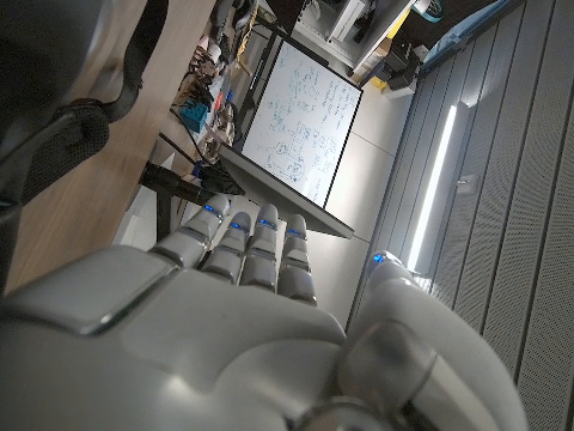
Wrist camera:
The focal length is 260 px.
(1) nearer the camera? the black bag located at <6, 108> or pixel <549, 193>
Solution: The black bag located at <6, 108> is the nearer one.
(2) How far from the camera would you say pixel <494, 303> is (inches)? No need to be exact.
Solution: 51 in.
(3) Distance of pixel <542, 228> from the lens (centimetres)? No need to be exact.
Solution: Close to 120 cm.
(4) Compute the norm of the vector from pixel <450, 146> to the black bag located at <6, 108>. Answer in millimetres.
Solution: My estimate is 2203 mm.
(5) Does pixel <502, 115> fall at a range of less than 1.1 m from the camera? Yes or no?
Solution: No
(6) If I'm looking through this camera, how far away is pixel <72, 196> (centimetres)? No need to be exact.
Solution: That's 32 cm.
